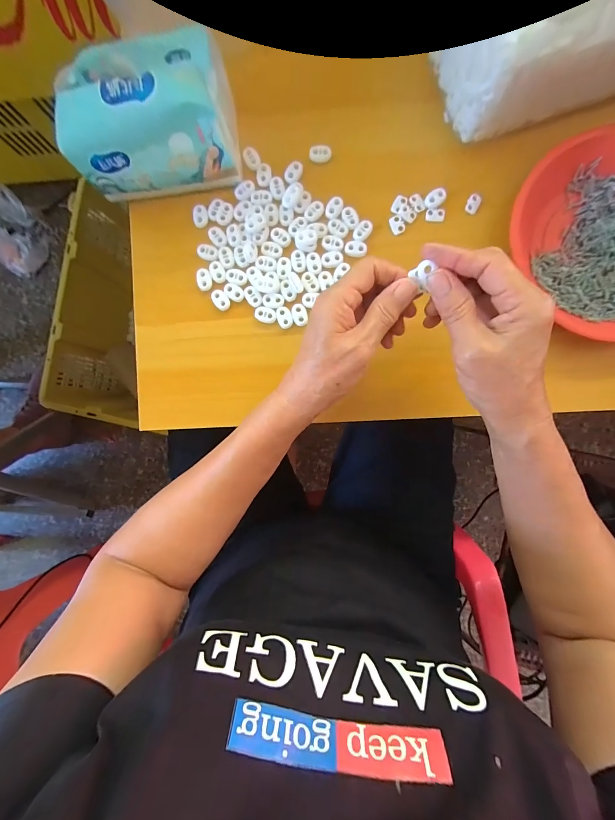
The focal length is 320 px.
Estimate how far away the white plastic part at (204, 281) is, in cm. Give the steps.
Opposite edges: (204, 268), (204, 292)
True span ≈ 2.5 cm
Span in pixels = 292 - 268 = 24 px
Distance = focal length · true span / span in pixels = 320 · 2.5 / 24 = 33.3 cm
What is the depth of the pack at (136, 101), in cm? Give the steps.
Opposite edges: (55, 134), (233, 103)
True span ≈ 16.6 cm
Span in pixels = √((233 - 55)² + (134 - 103)²) = 181 px
Distance = focal length · true span / span in pixels = 320 · 16.6 / 181 = 29.3 cm
